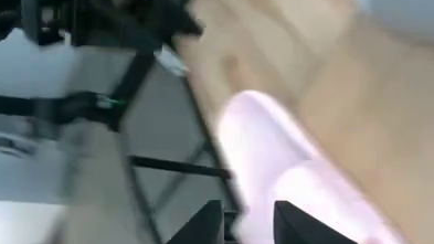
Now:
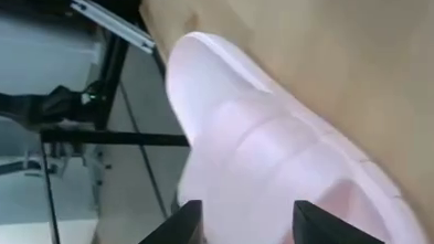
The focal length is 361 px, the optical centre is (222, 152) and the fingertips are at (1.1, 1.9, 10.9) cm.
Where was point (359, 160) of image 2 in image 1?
[382, 222]
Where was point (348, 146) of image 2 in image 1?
[375, 210]
